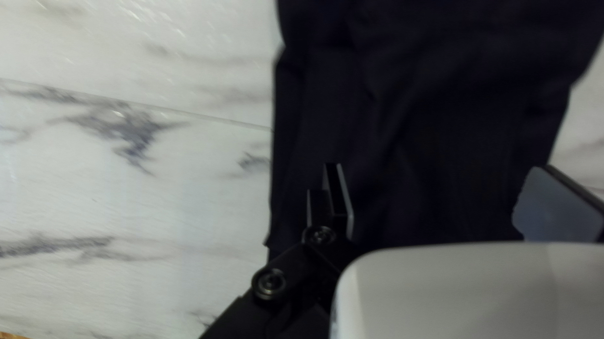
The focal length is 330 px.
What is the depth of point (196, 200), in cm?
26.0
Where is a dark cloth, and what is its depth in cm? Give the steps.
Location: (440, 94)
Endpoints: (273, 129), (558, 129)
Apparent size = 558 - 273 = 285 px
Real size: about 18.4 cm
Distance from the camera = focal length * real size / apparent size = 330 * 18.4 / 285 = 21.3 cm
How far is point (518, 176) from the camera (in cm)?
22.6
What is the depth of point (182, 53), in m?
0.216
